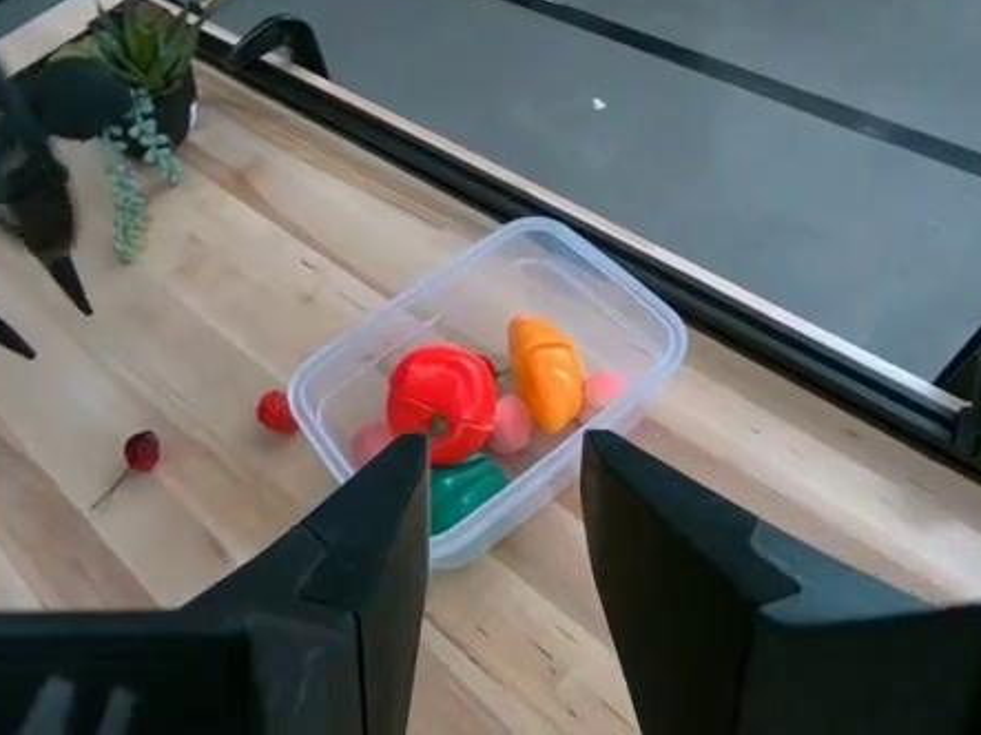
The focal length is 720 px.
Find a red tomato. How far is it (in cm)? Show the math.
Pixel: (443, 381)
Endpoints: (433, 461), (449, 347)
Size in the image = sqrt((449 - 433)^2 + (461 - 347)^2) = 115 px
Real size: about 5.8 cm
Distance = focal length * real size / size in the image = 720 * 5.8 / 115 = 36.3 cm
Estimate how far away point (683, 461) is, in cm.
39.6
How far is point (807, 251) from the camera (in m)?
1.623
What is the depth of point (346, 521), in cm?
7.5
